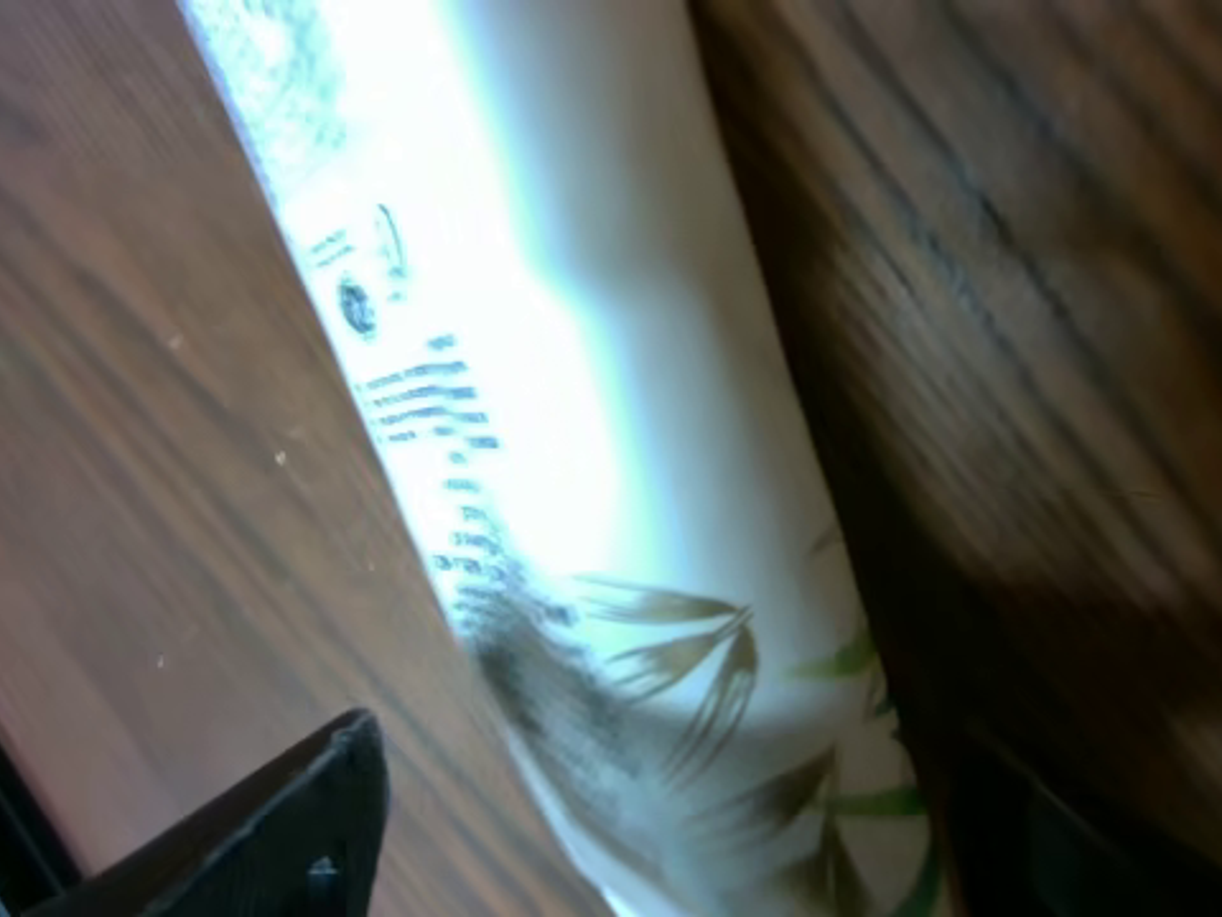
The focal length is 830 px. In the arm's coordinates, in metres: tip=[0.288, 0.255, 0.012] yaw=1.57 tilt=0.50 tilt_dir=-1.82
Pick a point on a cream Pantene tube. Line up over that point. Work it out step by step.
Cream Pantene tube: at (482, 131)
Spot straight below the gripper: (731, 675)
Gap right in the picture ~ -0.004 m
Gap up in the picture ~ 0.066 m
Picture right, in the arm's axes = (cos(yaw), sin(yaw)) = (cos(1.57), sin(1.57)) = (0.001, 1.000)
Picture up, in the arm's axes = (-sin(yaw), cos(yaw)) = (-1.000, 0.001)
Move = gap right * picture right + gap up * picture up = -0.004 * (0.001, 1.000) + 0.066 * (-1.000, 0.001) = (-0.066, -0.004) m
Goal = tip + move = (0.288, 0.255) + (-0.066, -0.004) = (0.222, 0.251) m
Distance to move = sqrt((-0.066)**2 + (-0.004)**2) = 0.066 m
Lined up to begin with (within 0.02 m)? 0.066 >= 0.02, so no
